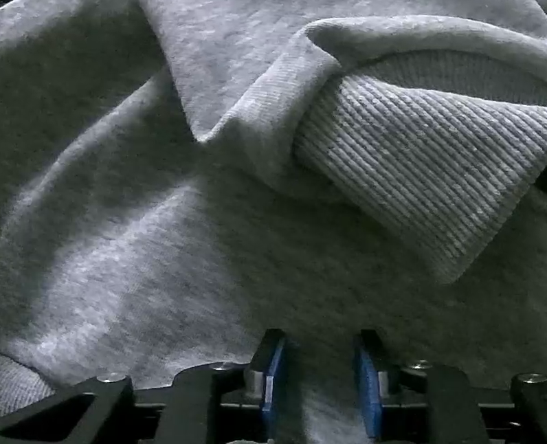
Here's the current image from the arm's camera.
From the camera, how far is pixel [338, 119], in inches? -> approximately 4.7 in
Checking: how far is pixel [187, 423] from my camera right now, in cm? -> approximately 7.6 cm
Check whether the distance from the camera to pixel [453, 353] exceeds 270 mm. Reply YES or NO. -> NO
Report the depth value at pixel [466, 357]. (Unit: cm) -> approximately 14.5 cm
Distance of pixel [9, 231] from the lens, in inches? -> approximately 7.1 in
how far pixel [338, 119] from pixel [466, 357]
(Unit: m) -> approximately 0.083 m
